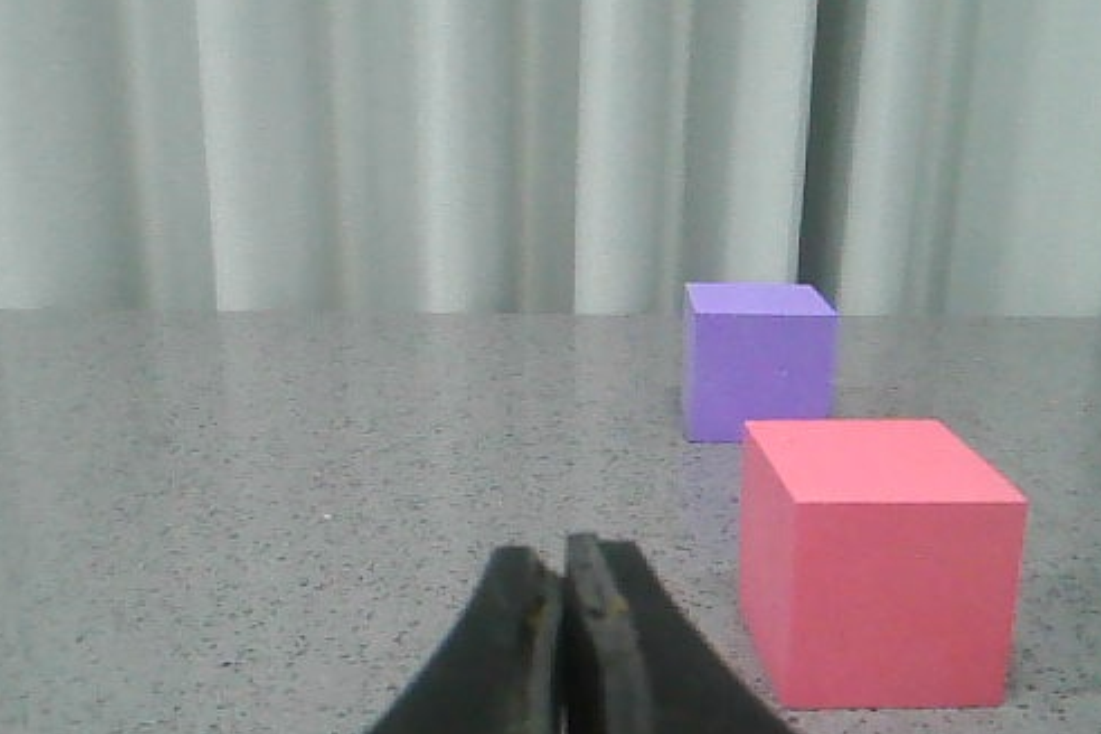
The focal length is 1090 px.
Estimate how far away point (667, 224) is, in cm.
71.4
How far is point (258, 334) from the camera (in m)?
0.657
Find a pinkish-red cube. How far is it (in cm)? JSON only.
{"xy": [882, 533], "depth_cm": 28.1}
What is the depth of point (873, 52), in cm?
67.6
